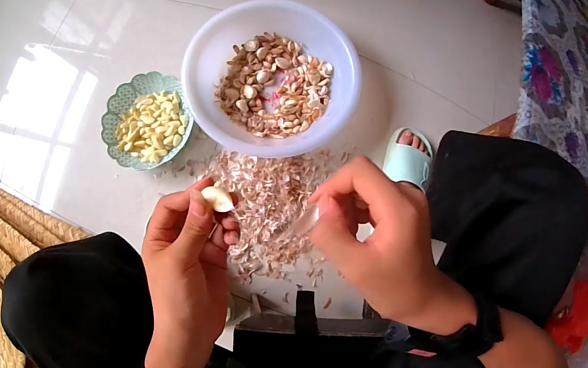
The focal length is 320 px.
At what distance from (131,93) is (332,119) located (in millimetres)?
434

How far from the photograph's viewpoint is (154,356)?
0.192 metres

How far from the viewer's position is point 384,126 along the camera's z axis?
0.662 metres

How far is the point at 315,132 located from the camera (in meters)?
0.598

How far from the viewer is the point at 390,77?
67.1cm

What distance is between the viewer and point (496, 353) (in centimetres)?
18.3

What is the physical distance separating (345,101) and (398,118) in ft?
0.493

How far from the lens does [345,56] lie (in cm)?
58.8

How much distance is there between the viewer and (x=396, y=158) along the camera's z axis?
61.9 cm

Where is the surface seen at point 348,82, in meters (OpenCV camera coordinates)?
(0.108, -0.201, 0.595)

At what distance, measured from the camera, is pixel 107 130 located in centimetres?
58.7

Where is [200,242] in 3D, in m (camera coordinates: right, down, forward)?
(-0.064, 0.039, 0.207)

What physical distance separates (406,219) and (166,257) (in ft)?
0.502

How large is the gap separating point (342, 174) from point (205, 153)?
0.509 metres

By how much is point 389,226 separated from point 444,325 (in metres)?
0.086

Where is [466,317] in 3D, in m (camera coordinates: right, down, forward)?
(0.118, 0.085, 0.175)

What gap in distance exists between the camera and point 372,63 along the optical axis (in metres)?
0.671
